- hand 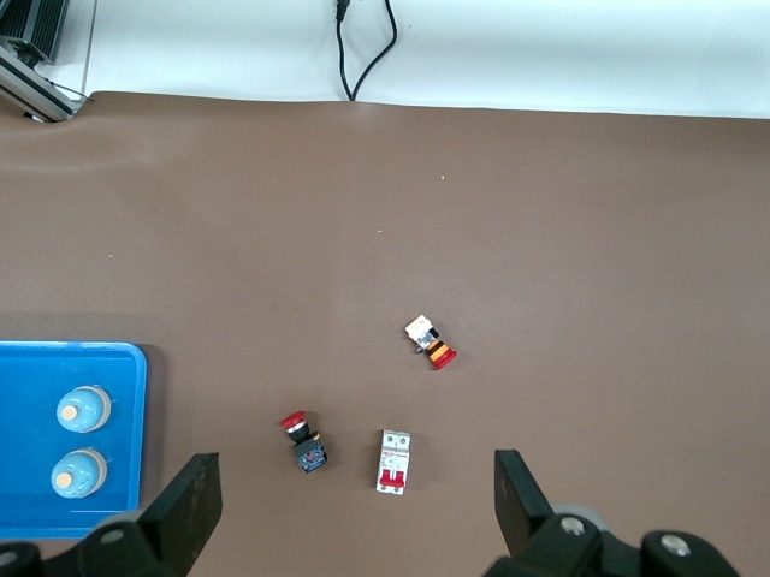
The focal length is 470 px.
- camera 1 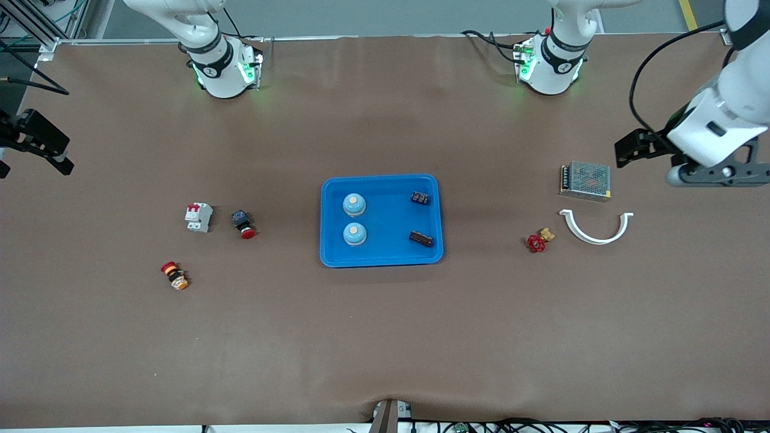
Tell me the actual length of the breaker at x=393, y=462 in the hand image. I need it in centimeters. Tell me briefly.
close to 8 cm
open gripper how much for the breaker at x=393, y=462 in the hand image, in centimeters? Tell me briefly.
roughly 4 cm
